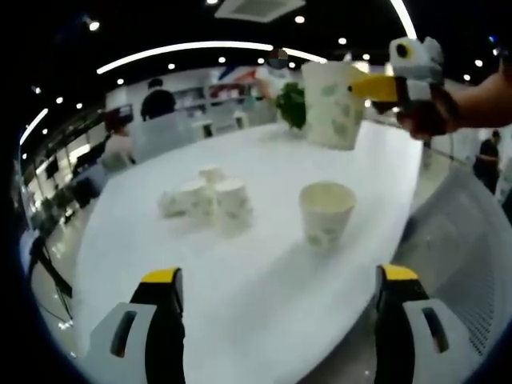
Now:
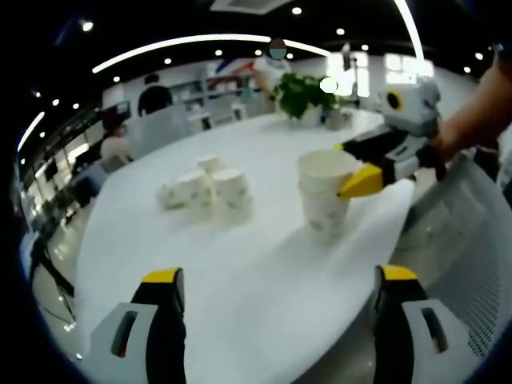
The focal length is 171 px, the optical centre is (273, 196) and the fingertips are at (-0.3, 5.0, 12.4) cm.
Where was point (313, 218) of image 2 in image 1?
[311, 233]
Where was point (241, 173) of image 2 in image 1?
[242, 185]
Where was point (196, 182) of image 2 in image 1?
[197, 191]
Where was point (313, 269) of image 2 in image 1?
[311, 281]
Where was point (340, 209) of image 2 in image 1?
[338, 224]
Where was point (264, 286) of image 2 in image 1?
[263, 296]
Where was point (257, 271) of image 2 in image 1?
[256, 281]
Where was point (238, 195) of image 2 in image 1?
[239, 206]
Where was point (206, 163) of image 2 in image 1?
[207, 173]
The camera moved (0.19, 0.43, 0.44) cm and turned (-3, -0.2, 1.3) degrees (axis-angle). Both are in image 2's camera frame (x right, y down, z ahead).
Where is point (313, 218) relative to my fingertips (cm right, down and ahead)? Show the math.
In image 1: (311, 233)
Lens distortion: small
Without the rotation = (311, 233) rotated by (3, 0.2, -1.3) degrees = (312, 223)
Disparity in y = 223 - 218 = 5 px, too small to triangulate
Depth ~ 20.1 cm
Right of the camera = (x - centre x) * depth / focal length = (313 - 273) * 20.1 / 171 = 4.7 cm
Down from the camera = (y - centre y) * depth / focal length = (218 - 196) * 20.1 / 171 = 2.6 cm
From the fingertips = (right, down, depth) - fingertips = (4.7, 2.6, 20.1) - (-0.3, 5.0, 12.4) = (5.0, -2.4, 7.7) cm
Would closing now pinch that exact spot? no
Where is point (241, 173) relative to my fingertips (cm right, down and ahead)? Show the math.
In image 1: (242, 185)
Lens distortion: small
Without the rotation = (242, 185) rotated by (3, 0.2, -1.3) degrees = (242, 177)
Disparity in y = 177 - 173 = 4 px, too small to triangulate
Depth ~ 25.2 cm
Right of the camera ~ -4.9 cm
Down from the camera ~ -3.5 cm
From the fingertips = (right, down, depth) - fingertips = (-4.9, -3.5, 25.2) - (-0.3, 5.0, 12.4) = (-4.6, -8.5, 12.8) cm
Would closing now pinch that exact spot? no
